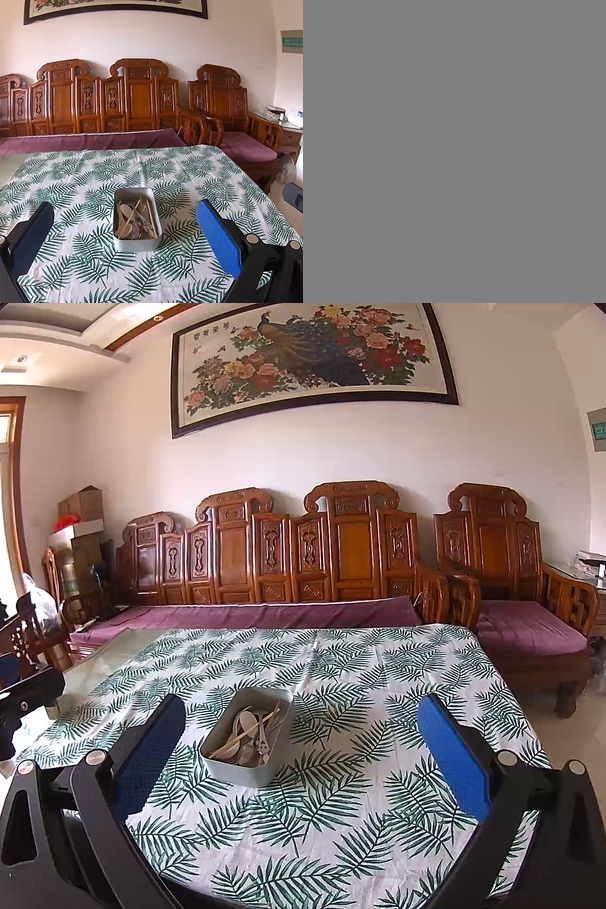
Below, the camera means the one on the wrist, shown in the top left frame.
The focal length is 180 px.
From where this photo was taken, how far away is the carved wooden bench near column 96, row 100? No need to be exact.
1.4 m
From where this photo was taken, how far away is the white wall near column 114, row 39? No need to be exact.
1.3 m
From where this photo was taken, how far away is the point at column 222, row 202? No need to be exact.
0.6 m
From where this photo was taken, how far away is the point at column 69, row 256? No need to be exact.
0.4 m
From where this photo was taken, how far away is the leaf-print tablecloth near column 83, row 267? No need to be exact.
0.3 m
From where this photo was taken, how far away is the grey tin near column 136, row 241? No need to be exact.
0.4 m
What's the depth to the carved wooden sofa near column 114, row 106? No need to be exact.
1.5 m
